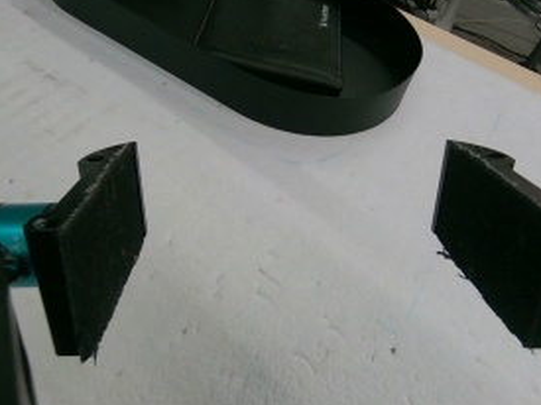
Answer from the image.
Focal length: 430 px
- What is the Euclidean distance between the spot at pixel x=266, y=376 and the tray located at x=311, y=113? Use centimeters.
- I'd say 14.2 cm.
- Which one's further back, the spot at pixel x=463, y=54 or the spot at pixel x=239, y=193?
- The spot at pixel x=463, y=54 is deeper.
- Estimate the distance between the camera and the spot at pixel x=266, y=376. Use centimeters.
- About 16.6 cm from the camera.
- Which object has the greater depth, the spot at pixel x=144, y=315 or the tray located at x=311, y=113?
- The tray located at x=311, y=113 is more distant.
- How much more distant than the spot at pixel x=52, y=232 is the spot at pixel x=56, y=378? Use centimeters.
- The gap is 8.3 cm.
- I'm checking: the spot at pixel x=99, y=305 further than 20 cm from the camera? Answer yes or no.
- No.
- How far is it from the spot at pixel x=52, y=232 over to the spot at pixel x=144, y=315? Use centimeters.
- Best guess: 11.2 cm.
